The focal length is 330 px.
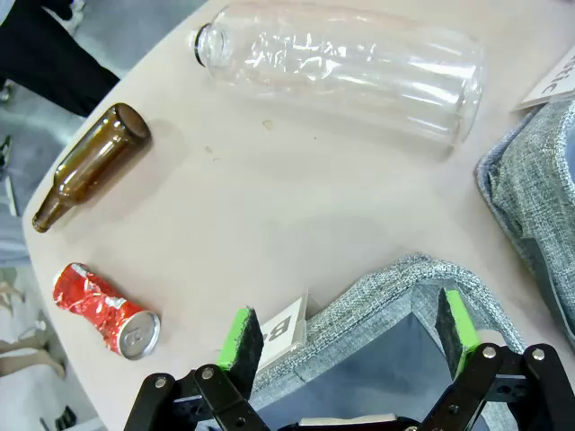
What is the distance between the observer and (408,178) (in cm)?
23.4

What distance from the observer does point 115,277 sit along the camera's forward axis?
30.3 centimetres

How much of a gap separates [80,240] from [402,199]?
34.1 centimetres

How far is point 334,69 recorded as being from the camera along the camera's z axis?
0.223 m

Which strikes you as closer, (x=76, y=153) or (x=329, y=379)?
(x=329, y=379)

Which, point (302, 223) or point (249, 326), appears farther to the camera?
point (302, 223)

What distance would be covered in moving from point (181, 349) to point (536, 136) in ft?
1.052

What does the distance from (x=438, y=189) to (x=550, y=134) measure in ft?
0.351

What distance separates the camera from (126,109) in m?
0.271

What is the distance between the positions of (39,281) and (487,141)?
0.532 metres

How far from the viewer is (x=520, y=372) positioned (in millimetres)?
78

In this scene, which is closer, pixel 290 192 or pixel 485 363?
pixel 485 363

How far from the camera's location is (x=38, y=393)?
1.321 metres

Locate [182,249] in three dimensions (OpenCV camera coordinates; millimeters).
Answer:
(-94, 26, 282)

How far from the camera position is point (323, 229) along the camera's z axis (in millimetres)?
249

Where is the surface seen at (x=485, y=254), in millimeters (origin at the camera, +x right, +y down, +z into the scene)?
(148, 26, 212)

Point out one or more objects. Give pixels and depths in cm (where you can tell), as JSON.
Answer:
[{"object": "red crushed can", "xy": [102, 311], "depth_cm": 26.2}, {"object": "brown bottle", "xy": [89, 166], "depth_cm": 27.7}, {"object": "large clear bottle", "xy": [340, 62]}]

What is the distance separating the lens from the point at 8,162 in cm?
161.3
